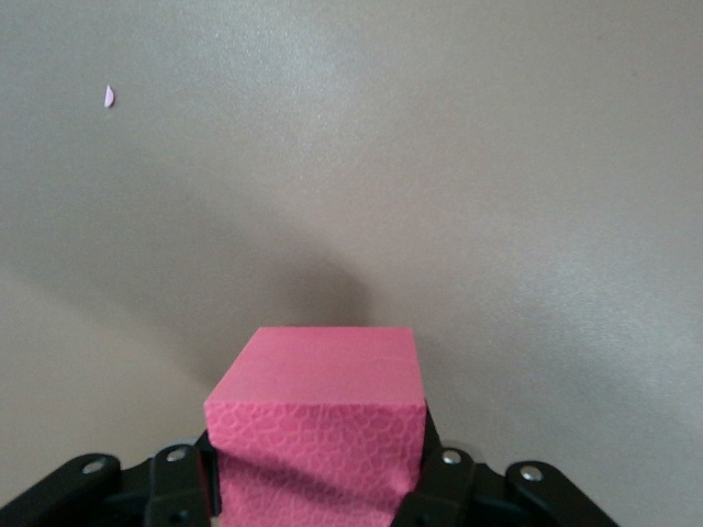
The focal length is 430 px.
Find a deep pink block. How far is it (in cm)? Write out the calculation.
Pixel: (315, 411)
Endpoints: (208, 427), (423, 427)
Apparent size = 423 - 208 = 215 px
True size ≈ 5.9 cm
Distance from the camera = focal length * true size / apparent size = 430 * 5.9 / 215 = 11.8 cm
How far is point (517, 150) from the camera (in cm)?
18.1
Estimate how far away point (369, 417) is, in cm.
11.4
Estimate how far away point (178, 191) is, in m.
0.191
